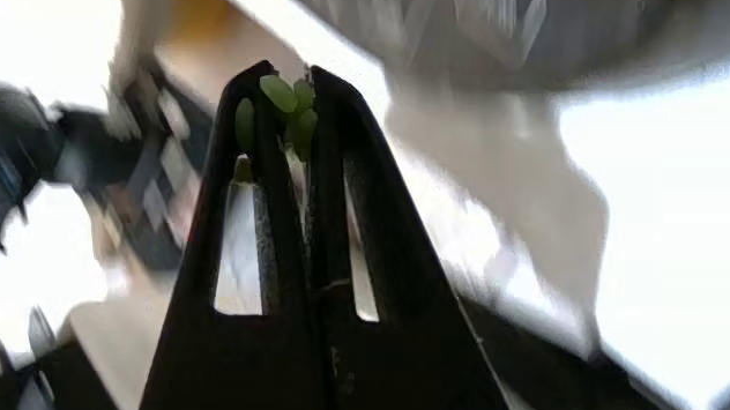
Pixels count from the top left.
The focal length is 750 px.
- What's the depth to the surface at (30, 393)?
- I'd estimate 30.1 cm.
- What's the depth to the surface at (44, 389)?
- I'd estimate 29.7 cm.
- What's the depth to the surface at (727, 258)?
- I'd estimate 35.2 cm.
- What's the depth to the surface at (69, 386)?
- I'd estimate 29.5 cm.
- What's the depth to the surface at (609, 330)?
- I'd estimate 40.3 cm.
